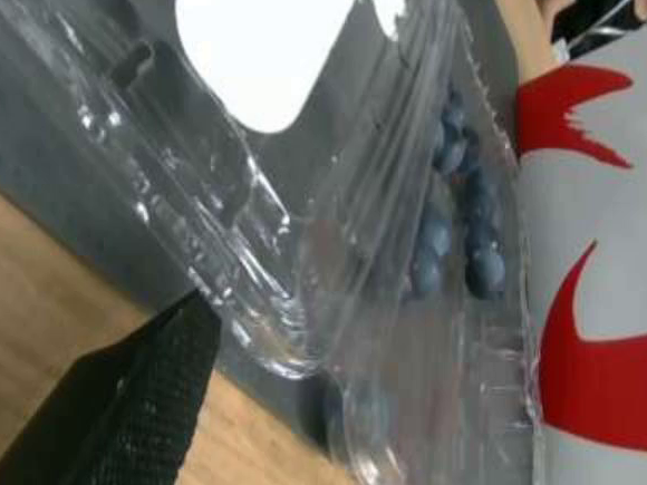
<question>Where along the depth axis is the point at x=127, y=444, counting from the camera (centimeters)? Just the number.</question>
<answer>8.3</answer>
<question>Which is closer to where the photo was taken from, the point at x=136, y=282 or the point at x=360, y=129?</question>
<answer>point at x=136, y=282</answer>
<question>How far into the scene is the point at x=579, y=443, counting from the camera (centimeters)? Just the number.</question>
<answer>27.8</answer>
<question>Find the depth of the point at x=129, y=159. (in centimeters) Just the number.</question>
<answer>11.9</answer>
<question>How far is the point at x=387, y=124 from me, looking through this camera (centimeters)? Just the number.</question>
<answer>21.5</answer>
<question>Depth of the point at x=301, y=423 from the viewer (centimeters)? Just the number.</question>
<answer>14.3</answer>
<question>What's the distance between the point at x=301, y=423 and the point at x=129, y=159 (centimeters)? Just the number.</question>
<answer>6.4</answer>
